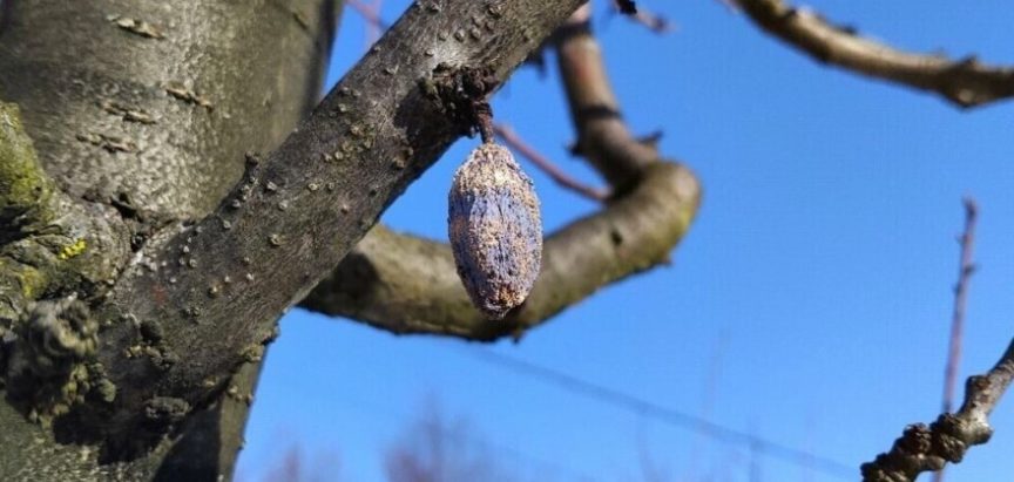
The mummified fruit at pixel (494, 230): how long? ~34 mm
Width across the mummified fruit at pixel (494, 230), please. ~18 mm
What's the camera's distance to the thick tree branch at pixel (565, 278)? ~550 mm
